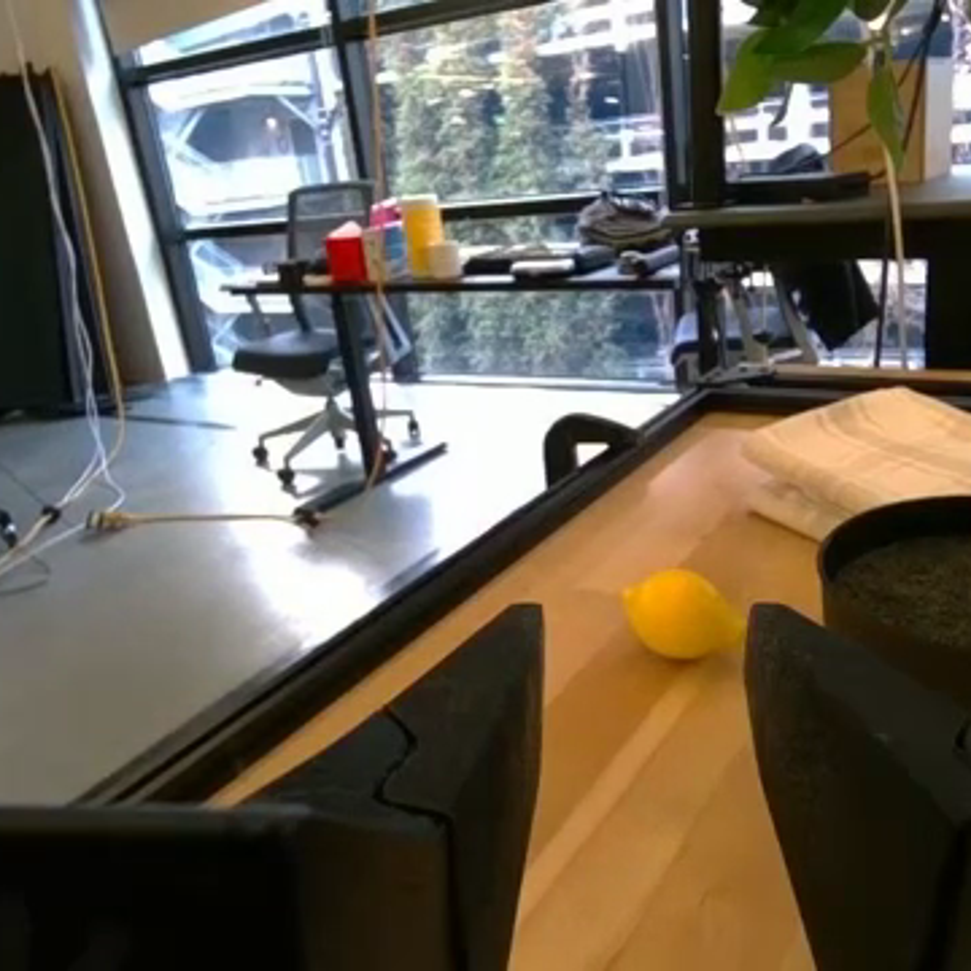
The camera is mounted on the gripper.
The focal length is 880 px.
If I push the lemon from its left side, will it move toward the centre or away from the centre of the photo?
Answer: away from the centre
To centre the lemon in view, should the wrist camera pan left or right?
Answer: right
